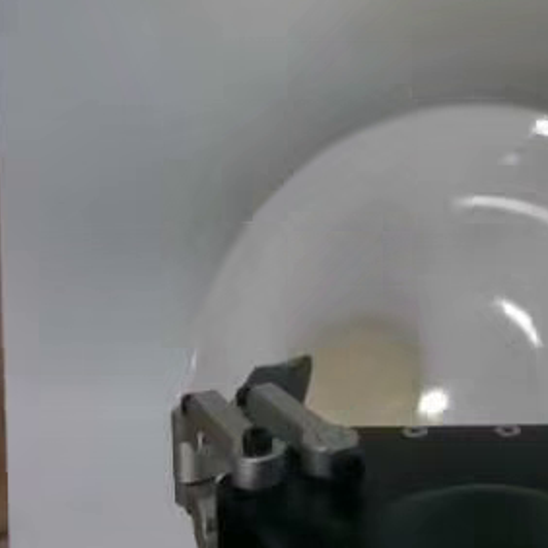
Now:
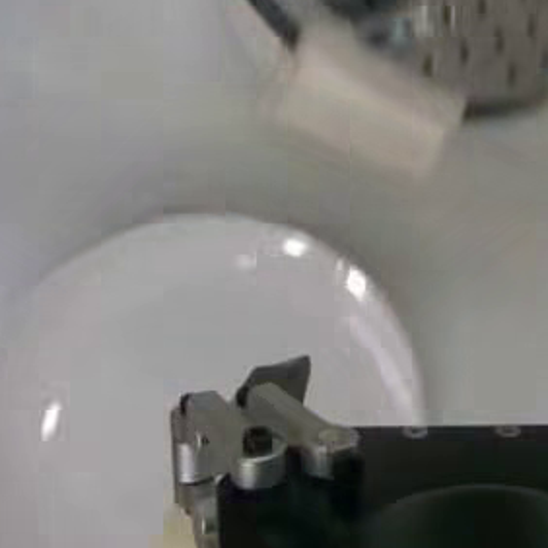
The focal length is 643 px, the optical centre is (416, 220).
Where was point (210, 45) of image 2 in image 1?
out of view
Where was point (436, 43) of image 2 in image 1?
out of view
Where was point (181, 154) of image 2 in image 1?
[331, 63]
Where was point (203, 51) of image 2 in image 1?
out of view
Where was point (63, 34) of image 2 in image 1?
out of view
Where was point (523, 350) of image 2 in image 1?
out of view
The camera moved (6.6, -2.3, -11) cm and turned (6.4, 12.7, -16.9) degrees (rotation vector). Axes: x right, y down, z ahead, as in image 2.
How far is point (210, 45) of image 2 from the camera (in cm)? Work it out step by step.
Same point in image 1: out of view, so can't triangulate
Estimated depth ≈ 47.0 cm
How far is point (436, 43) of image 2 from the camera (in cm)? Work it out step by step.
Same point in image 1: out of view, so can't triangulate
Estimated depth ≈ 37.0 cm
